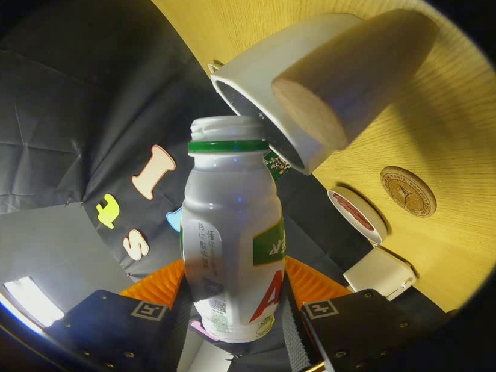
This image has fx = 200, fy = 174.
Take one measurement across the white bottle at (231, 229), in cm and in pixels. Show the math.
Actual size ≈ 4.9 cm
Edges: (180, 229), (283, 229)
Apparent size = 283 - 180 = 103 px
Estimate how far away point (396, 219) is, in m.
0.25
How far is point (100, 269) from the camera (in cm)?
105.4
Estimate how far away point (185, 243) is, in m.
0.09
